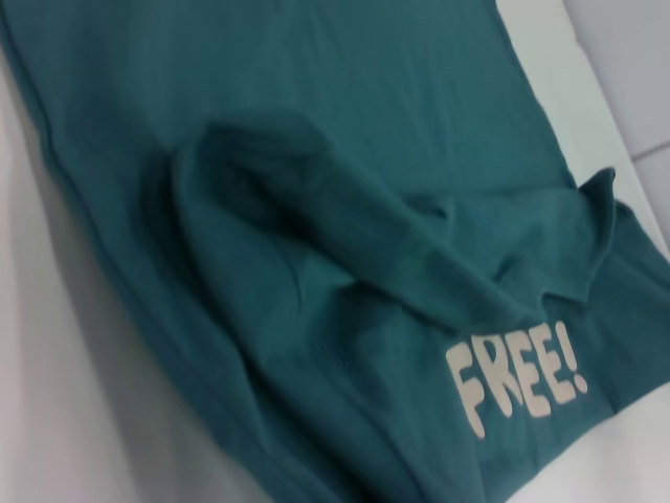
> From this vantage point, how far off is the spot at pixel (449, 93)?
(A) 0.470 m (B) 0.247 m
A
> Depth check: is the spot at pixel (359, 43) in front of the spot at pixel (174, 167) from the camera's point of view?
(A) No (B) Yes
A
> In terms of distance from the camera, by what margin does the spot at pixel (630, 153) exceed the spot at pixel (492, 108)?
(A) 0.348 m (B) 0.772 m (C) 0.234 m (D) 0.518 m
A
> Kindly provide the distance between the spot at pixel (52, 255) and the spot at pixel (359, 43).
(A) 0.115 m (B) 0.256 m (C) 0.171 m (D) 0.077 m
B
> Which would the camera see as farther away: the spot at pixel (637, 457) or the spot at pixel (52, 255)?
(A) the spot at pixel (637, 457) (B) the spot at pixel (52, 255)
A
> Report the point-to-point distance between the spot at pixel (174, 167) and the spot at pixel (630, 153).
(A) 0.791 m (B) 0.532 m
A
